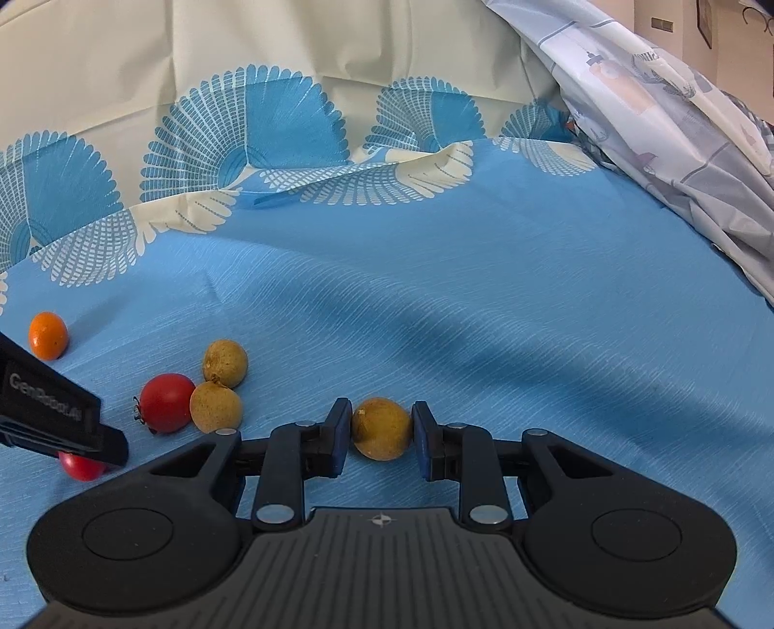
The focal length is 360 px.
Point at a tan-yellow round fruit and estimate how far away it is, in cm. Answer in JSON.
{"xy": [382, 428], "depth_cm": 12.4}
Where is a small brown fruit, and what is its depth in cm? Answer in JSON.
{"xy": [224, 366], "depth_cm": 16.6}
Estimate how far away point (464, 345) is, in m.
0.164
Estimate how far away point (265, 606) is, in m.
0.036
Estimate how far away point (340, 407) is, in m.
0.122
